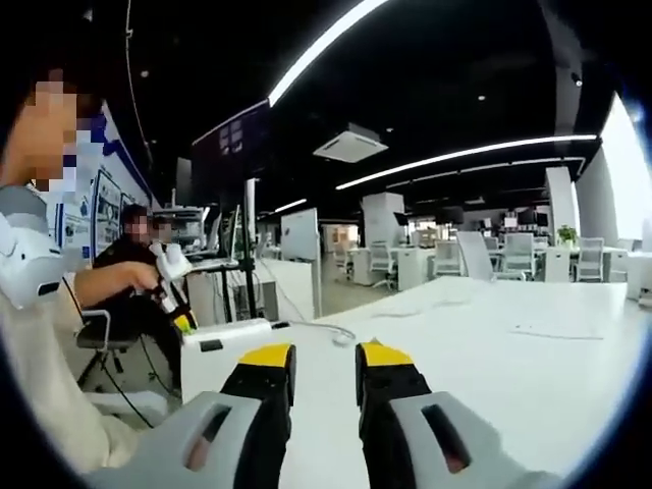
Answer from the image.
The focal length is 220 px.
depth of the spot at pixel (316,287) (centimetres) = 247
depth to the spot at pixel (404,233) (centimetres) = 485
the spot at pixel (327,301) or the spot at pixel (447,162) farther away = spot at pixel (447,162)
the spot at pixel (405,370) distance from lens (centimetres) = 8
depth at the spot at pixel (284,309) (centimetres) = 199
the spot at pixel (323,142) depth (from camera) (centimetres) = 327
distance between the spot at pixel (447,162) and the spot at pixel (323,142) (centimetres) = 285
